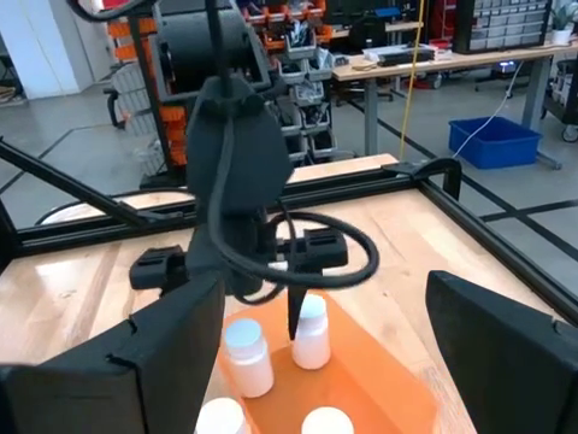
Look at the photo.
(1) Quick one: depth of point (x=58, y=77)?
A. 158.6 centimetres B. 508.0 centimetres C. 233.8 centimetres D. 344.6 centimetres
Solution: B
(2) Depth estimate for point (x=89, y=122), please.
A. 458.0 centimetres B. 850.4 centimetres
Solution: A
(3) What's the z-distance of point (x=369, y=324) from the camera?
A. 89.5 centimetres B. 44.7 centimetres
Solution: B
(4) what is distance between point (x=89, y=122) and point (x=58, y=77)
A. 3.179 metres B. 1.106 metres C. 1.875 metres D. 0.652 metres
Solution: B
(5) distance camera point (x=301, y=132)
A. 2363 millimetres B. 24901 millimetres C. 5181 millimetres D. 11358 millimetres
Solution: A
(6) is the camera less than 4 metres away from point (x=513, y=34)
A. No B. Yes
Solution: B
